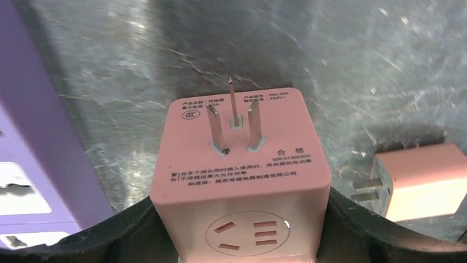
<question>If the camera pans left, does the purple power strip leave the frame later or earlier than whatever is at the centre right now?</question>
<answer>later</answer>
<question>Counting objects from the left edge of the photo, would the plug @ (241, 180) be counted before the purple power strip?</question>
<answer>no</answer>
